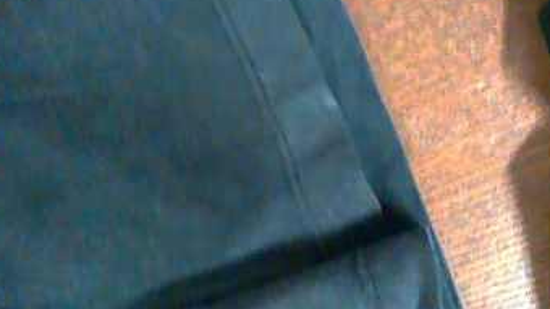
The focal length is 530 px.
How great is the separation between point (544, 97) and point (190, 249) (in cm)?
13.0

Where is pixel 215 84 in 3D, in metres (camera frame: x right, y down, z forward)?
(-0.019, -0.024, 0.188)

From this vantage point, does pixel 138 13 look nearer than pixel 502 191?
No

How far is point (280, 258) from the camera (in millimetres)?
179

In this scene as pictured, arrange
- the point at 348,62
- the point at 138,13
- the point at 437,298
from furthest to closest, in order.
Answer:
the point at 138,13 > the point at 348,62 > the point at 437,298

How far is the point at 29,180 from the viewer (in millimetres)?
204

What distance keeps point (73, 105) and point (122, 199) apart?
0.037 metres

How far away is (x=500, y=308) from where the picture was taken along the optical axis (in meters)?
0.163

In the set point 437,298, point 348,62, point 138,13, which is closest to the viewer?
point 437,298

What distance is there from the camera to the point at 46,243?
203mm

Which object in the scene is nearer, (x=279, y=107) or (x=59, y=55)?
(x=279, y=107)

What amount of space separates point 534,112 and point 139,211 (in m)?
0.139

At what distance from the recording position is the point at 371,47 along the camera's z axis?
173mm

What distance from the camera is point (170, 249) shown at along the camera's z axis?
0.190 metres

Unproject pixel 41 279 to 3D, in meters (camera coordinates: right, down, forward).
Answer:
(-0.083, 0.046, 0.203)

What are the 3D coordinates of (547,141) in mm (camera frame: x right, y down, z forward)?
(88, -4, 158)

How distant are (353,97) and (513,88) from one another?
2.05 inches

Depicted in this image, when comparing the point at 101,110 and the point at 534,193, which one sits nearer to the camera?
the point at 534,193

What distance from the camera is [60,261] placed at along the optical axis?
0.660 ft

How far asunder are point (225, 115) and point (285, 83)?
0.078ft

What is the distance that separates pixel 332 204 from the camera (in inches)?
6.86

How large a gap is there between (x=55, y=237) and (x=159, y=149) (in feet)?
0.165

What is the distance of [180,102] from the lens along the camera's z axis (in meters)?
0.191
